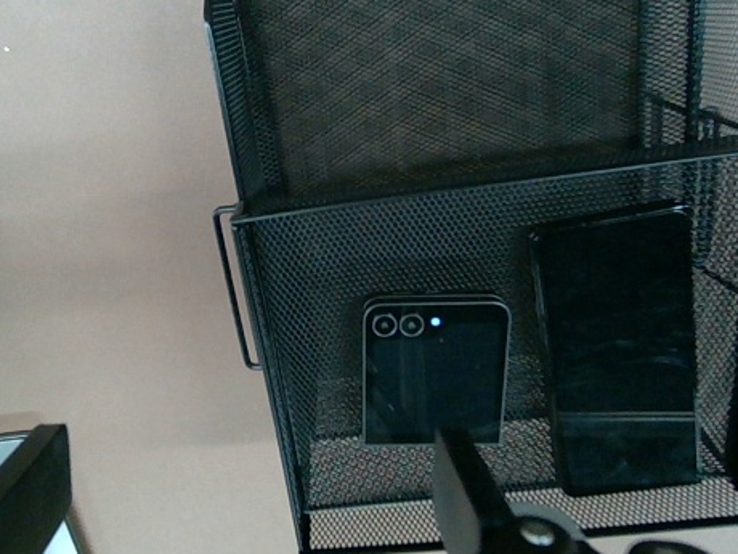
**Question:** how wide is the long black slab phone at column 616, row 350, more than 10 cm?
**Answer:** no

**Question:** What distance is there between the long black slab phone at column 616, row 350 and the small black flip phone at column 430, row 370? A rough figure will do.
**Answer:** 9 cm

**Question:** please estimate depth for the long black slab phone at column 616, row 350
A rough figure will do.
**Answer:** 30 cm

